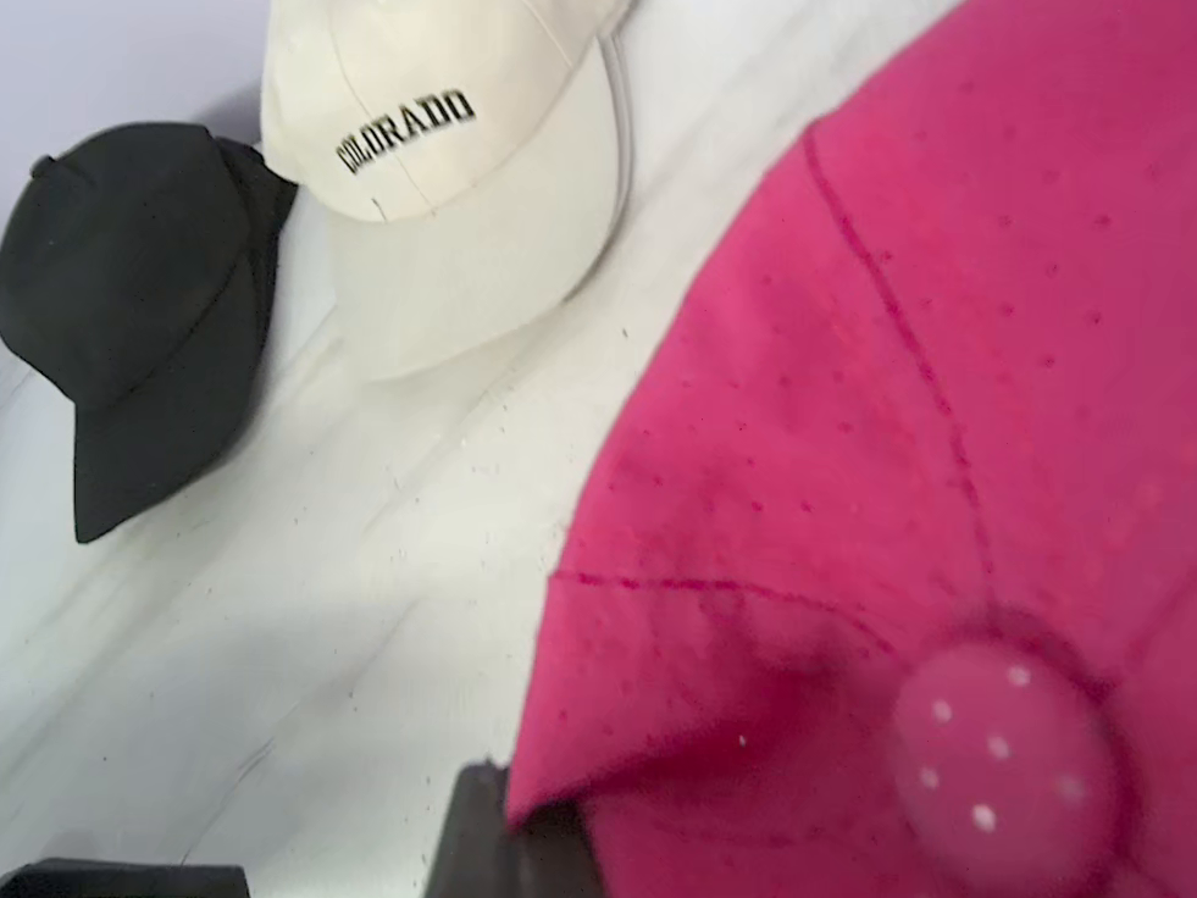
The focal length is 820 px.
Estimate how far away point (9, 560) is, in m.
0.602
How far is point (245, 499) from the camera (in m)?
0.459
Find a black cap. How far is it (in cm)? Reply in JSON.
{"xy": [139, 247], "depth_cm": 46.2}
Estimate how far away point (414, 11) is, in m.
0.351
